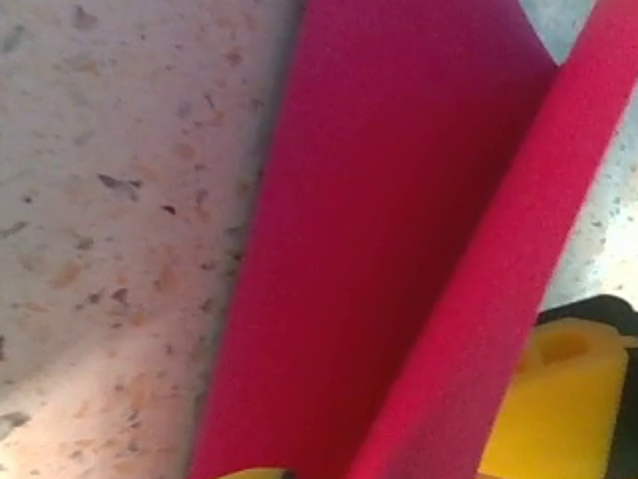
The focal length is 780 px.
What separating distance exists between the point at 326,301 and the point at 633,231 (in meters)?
0.142

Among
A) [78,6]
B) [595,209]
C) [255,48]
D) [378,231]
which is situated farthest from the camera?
[595,209]

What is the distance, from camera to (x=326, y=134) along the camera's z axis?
12.7cm

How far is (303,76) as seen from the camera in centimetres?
11.9

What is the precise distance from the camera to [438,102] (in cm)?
14.1

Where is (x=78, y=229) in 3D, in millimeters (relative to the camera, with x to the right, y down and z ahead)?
(-32, -1, 104)

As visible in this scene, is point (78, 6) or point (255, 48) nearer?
point (78, 6)

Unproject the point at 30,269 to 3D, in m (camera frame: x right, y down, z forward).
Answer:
(-0.037, 0.004, 0.101)

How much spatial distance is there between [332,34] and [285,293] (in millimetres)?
43

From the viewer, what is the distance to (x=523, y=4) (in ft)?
0.522

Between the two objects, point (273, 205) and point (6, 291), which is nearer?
point (6, 291)

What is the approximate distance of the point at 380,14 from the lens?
0.126 meters

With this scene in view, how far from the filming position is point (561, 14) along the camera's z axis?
0.558 ft

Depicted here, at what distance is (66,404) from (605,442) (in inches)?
4.14

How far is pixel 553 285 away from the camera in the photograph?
212 millimetres

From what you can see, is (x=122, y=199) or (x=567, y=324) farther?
(x=567, y=324)

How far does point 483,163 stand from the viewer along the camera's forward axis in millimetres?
151

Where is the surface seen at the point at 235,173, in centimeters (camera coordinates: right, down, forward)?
(-1.3, -1.0, 12.0)

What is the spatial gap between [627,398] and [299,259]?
0.240 ft

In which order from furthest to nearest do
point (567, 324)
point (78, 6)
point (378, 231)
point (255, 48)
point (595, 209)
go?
point (595, 209) → point (567, 324) → point (378, 231) → point (255, 48) → point (78, 6)

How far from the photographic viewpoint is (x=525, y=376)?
0.154 meters

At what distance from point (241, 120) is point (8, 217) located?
37 millimetres

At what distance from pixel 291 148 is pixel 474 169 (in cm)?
4.4
